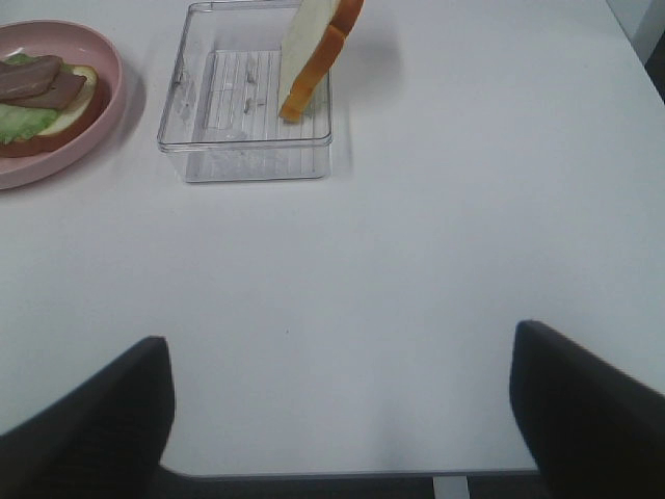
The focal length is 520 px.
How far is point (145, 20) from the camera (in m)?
0.563
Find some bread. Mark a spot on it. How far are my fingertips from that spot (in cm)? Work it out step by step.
Where the fingertips would meet: pixel (333, 366), depth: about 12.0 cm
Bread: pixel (79, 114), depth: about 44.6 cm
Ahead = object depth - fingertip depth = 44.6 - 12.0 = 32.6 cm
Right of the fingertips: about -21.5 cm
Down from the fingertips: about -13.0 cm
Distance = sqrt(ahead^2 + right^2 + down^2) = sqrt(32.6^2 + (-21.5)^2 + (-13.0)^2) = 41.2 cm
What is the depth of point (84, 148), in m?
0.437
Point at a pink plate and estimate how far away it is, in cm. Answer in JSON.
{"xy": [77, 44], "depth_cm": 51.3}
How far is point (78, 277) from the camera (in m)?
0.385
